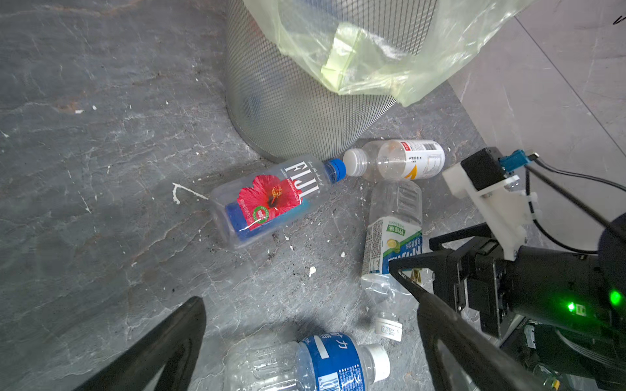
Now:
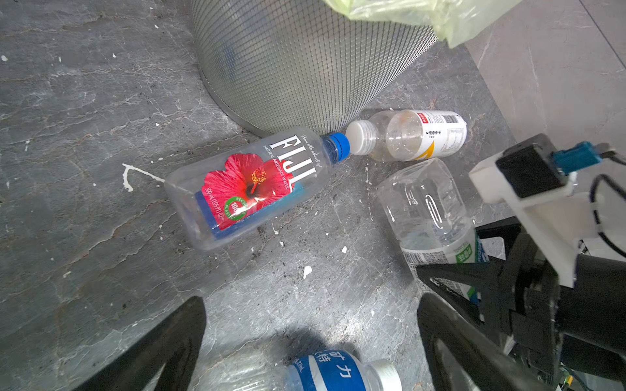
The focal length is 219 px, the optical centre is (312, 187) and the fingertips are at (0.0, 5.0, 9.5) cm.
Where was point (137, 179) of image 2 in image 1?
[183, 194]
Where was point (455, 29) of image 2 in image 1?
[405, 97]
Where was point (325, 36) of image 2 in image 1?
[324, 94]
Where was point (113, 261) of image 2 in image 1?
[166, 256]
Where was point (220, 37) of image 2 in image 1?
[248, 91]
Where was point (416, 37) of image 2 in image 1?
[383, 99]
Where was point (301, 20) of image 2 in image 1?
[308, 84]
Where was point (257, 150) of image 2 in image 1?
[274, 172]
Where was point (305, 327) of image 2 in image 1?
[311, 316]
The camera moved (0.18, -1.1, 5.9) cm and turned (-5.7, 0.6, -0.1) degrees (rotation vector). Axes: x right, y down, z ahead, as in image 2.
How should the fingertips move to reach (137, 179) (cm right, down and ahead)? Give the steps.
In image 1: (183, 194)
Lens distortion: small
With the camera's turn undone = (183, 194) rotated by (5.7, -0.6, 0.1) degrees = (180, 172)
Parallax in x = 180 − 137 = 43 px
Pixels from centre = 180 − 312 = -132 px
Depth = (focal length × move right − pixels from centre × move ahead) / parallax = (219 × 0.18 − (-132) × 5.9) / 43 = (39.42 − (-778.8)) / 43 = 818.22 / 43 = 19.0 cm
Right of the camera = (x − centre x) × depth / focal length = (137 − 312) × 19.0 / 219 = -15.2 cm
Down from the camera = (y − centre y) × depth / focal length = (179 − 187) × 19.0 / 219 = -0.7 cm
From the fingertips = (right, down, depth) − fingertips = (-15.2, -0.7, 19.0) − (0.0, 5.0, 9.5) = (-15.2, -5.7, 9.5) cm
Is that point where the fingertips would close? no
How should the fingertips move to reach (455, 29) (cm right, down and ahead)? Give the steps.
In image 1: (405, 97)
Lens distortion: small
With the camera's turn undone = (405, 97) rotated by (5.7, -0.6, 0.1) degrees = (407, 71)
Parallax in x = 407 − 455 = -48 px
Pixels from centre = 407 − 312 = 95 px
Depth = (focal length × move right − pixels from centre × move ahead) / parallax = (219 × 0.18 − 95 × 5.9) / (-48) = (39.42 − 560.5) / (-48) = -521.08 / (-48) = 10.9 cm
Right of the camera ≈ 7.2 cm
Down from the camera ≈ -7.4 cm
From the fingertips = (right, down, depth) − fingertips = (7.2, -7.4, 10.9) − (0.0, 5.0, 9.5) = (7.2, -12.4, 1.4) cm
Is that point where the fingertips would close? no
